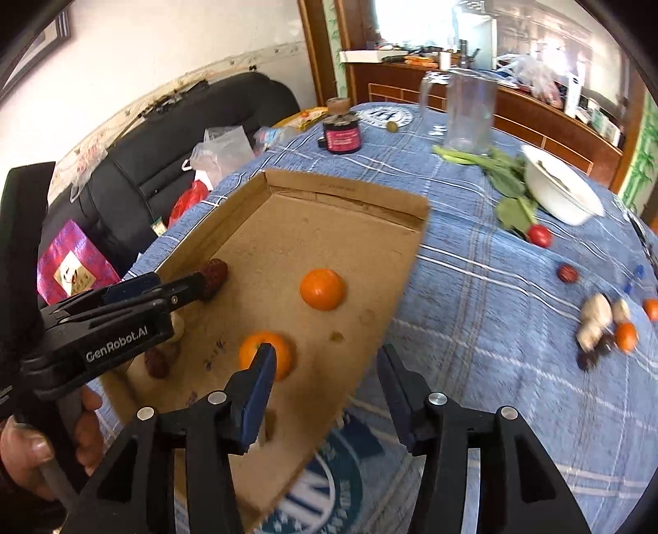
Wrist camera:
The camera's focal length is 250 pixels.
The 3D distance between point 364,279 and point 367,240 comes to 46 mm.
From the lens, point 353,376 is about 167 mm away.
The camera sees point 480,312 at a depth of 180 mm.
